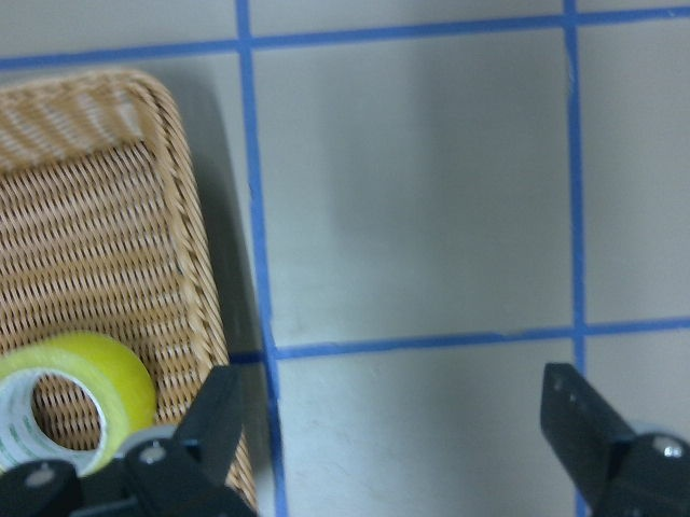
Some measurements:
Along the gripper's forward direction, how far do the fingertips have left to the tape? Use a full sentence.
The forward offset of the tape from the gripper's fingertips along the gripper's axis is 15.9 cm.
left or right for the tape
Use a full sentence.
Horizontally, the tape is offset from the gripper to the left.
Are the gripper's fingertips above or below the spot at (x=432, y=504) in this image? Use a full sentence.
In the image, the gripper's fingertips are above the spot at (x=432, y=504).
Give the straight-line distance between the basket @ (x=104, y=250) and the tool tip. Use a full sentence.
Right now, the basket is 28.7 cm from the gripper tips.
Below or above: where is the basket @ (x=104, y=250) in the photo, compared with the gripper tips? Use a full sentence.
In the photo, the basket @ (x=104, y=250) is above the gripper tips.
